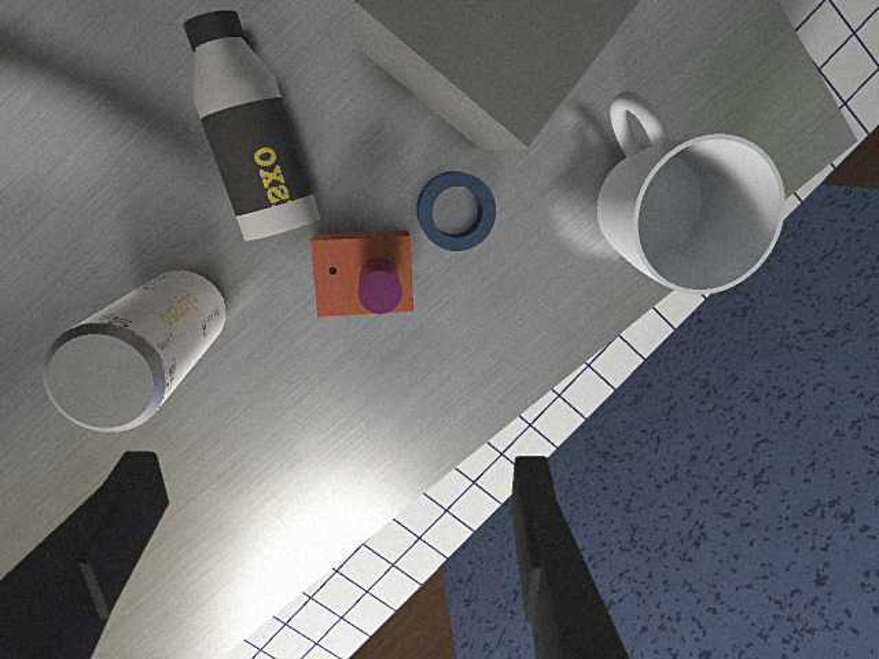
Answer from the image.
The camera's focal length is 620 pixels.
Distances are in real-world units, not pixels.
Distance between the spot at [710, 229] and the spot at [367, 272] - 22.8 centimetres
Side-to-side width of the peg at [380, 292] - 2.5 centimetres
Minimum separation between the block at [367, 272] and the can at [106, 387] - 6.0 centimetres
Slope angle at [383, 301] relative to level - 0 degrees
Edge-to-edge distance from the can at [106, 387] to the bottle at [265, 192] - 4.1 centimetres
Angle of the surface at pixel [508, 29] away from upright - 90 degrees
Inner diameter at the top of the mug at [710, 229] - 8.3 centimetres
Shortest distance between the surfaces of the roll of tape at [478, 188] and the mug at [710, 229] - 6.9 centimetres
